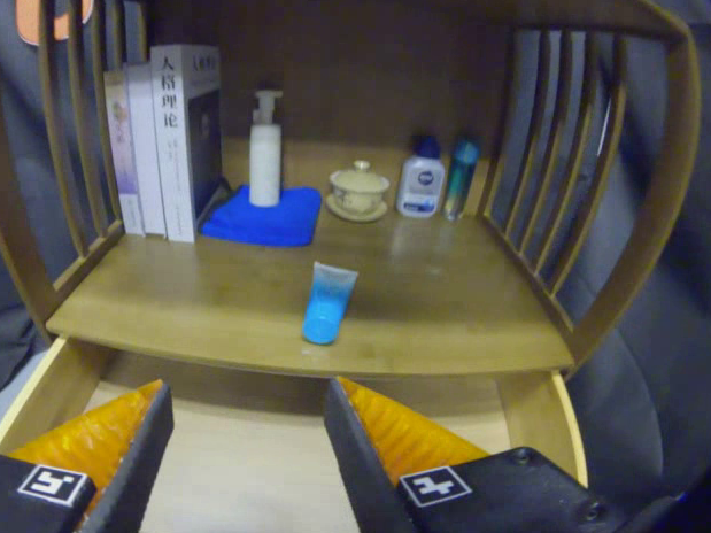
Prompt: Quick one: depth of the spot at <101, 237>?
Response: about 14.0 in

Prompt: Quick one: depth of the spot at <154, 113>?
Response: about 12.1 in

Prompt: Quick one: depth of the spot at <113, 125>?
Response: about 12.1 in

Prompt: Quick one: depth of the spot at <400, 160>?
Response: about 20.9 in

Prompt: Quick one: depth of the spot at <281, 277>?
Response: about 15.1 in

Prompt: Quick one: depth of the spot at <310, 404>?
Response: about 14.9 in

